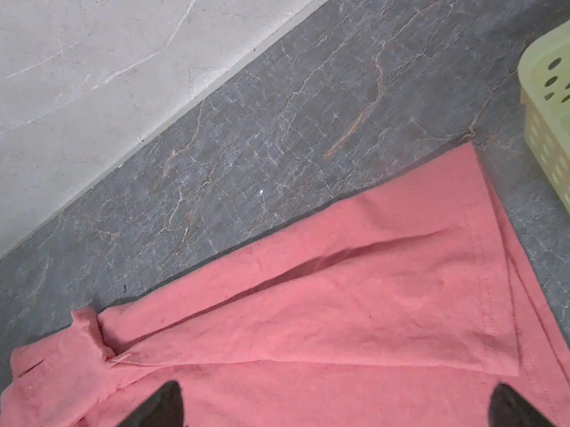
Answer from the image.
Which of these two is further from the camera: the point at (527, 223), the point at (187, 62)? Answer in a sentence.
Answer:
My answer is the point at (187, 62).
Is the point at (157, 367) further back in the scene than the point at (453, 225)? (yes/no)
Answer:
yes
What depth does the camera see the point at (230, 234) at? (Unit: cm) Answer in a sentence.
Answer:
That's 37.6 centimetres.
